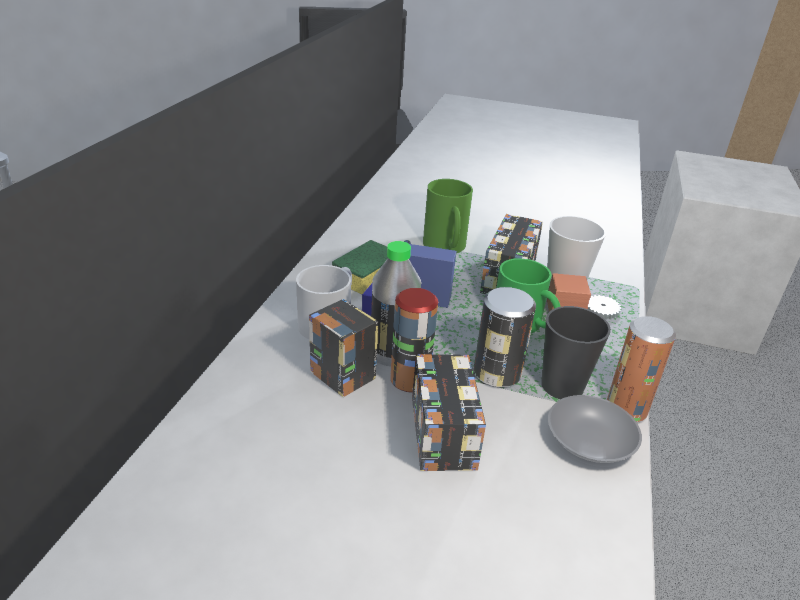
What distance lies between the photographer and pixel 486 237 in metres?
1.234

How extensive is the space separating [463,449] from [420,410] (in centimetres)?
6.5

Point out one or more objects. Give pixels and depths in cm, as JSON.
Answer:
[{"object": "can", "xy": [412, 333], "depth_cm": 80.2}]

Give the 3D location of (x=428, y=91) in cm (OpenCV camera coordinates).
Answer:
(13.7, -99.9, 314.7)

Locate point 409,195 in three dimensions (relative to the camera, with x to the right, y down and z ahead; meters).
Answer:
(0.020, -0.218, 1.371)

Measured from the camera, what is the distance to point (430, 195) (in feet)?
3.706

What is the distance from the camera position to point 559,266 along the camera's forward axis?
1.052 meters

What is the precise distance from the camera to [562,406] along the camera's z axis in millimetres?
825

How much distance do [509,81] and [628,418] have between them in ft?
8.790

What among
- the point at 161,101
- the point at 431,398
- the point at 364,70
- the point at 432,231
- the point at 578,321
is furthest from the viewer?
the point at 161,101

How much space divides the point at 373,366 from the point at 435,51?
2.523 m

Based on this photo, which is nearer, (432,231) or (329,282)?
(329,282)

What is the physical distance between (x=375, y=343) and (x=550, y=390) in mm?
239

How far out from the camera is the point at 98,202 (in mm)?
828

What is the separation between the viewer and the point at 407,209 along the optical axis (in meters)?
1.315

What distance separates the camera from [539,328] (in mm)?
996

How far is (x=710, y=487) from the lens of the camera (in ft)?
5.693

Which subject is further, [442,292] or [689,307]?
[689,307]
